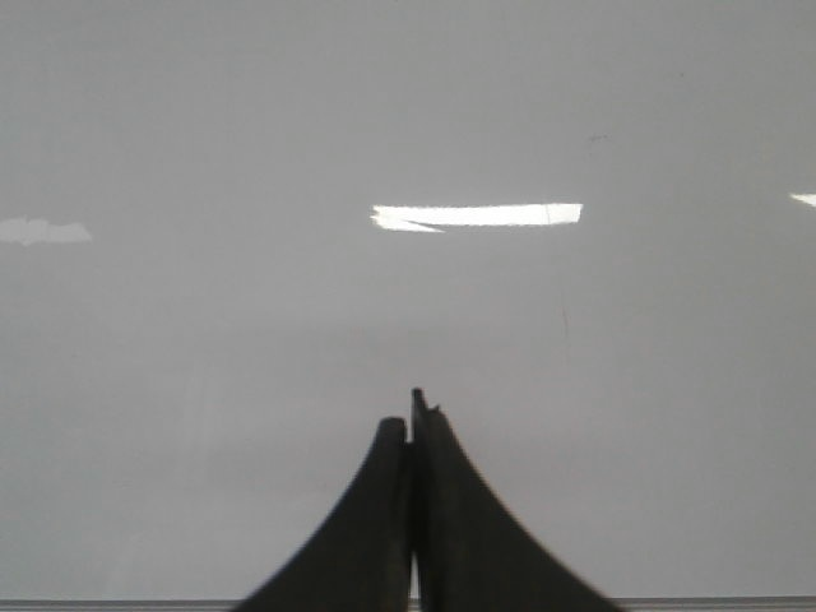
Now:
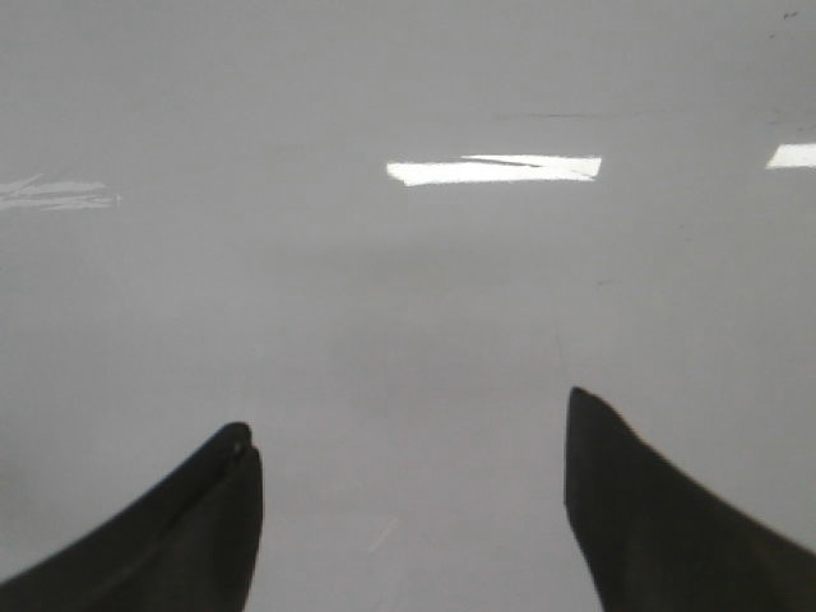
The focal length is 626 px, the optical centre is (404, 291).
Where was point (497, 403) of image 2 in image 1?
[479, 281]
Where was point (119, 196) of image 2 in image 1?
[53, 37]
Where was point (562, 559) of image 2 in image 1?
[554, 469]
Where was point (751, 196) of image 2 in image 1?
[761, 42]
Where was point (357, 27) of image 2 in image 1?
out of view
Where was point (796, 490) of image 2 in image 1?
out of view
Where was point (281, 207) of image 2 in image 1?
[236, 51]
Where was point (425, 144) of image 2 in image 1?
out of view
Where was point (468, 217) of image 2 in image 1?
[447, 64]
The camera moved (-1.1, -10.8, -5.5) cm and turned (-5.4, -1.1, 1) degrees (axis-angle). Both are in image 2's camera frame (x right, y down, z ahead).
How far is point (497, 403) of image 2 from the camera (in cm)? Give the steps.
Match in image 1: (479, 281)
Lens distortion: small
Corrected for the turn = (479, 281) rotated by (5.4, 1.1, -1) degrees = (491, 220)
Parallax in y = 220 - 403 = -183 px
Pixels from centre = 220 - 291 = -71 px
Depth = (focal length · move down - pixels from centre · move ahead) / parallax = (626 · (-10.8) - (-71) · (-5.5)) / (-183) = (-6760.8 - 390.5) / (-183) = -7151.3 / (-183) = 39.1 cm
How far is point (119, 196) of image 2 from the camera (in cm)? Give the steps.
Match in image 1: (53, 37)
Lens distortion: small
Corrected for the turn = (53, 37) rotated by (5.4, 1.1, -1) degrees = (49, -25)
Parallax in y = -25 - 196 = -221 px
Pixels from centre = -25 - 291 = -316 px
Depth = (focal length · move down - pixels from centre · move ahead) / parallax = (626 · (-10.8) - (-316) · (-5.5)) / (-221) = (-6760.8 - 1738) / (-221) = -8498.8 / (-221) = 38.5 cm
